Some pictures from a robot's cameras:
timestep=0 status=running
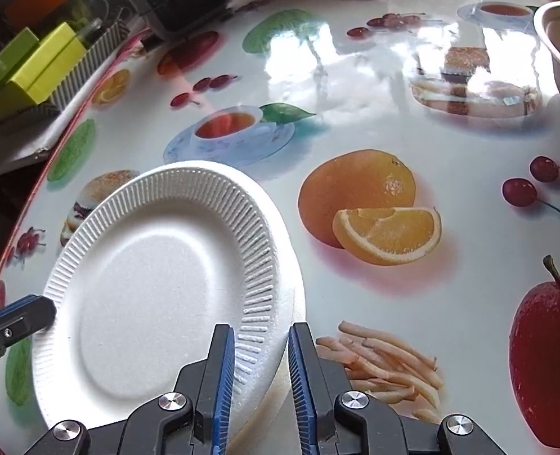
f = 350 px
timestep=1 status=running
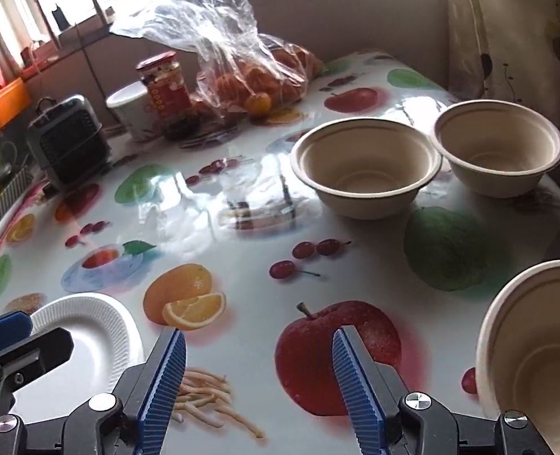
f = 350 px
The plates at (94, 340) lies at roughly 25.6 cm from the camera.
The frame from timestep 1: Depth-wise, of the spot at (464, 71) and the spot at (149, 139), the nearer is the spot at (149, 139).
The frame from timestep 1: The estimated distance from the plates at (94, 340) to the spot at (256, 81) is 41.2 cm.
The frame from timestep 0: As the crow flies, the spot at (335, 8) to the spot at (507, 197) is 26.4 cm.
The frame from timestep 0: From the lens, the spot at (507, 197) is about 15.3 cm away.
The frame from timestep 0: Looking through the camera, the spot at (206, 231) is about 17.7 cm away.
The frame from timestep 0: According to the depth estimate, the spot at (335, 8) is 30.4 cm from the camera.
